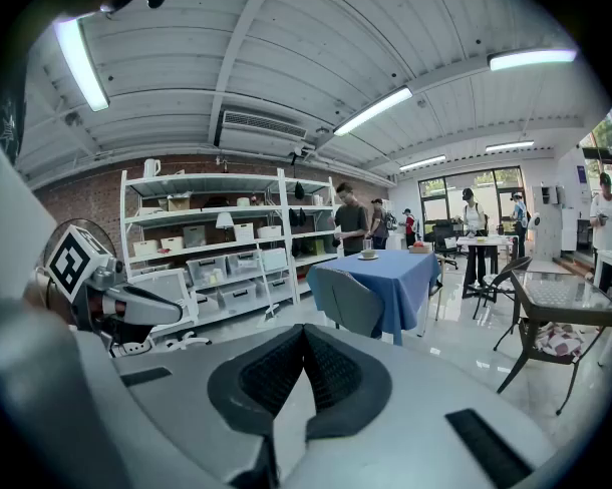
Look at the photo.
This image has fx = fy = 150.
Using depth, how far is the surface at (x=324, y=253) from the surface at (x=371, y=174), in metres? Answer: roughly 2.79 meters
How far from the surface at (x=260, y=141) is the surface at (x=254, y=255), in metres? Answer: roughly 1.80 meters
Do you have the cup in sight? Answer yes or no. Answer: yes
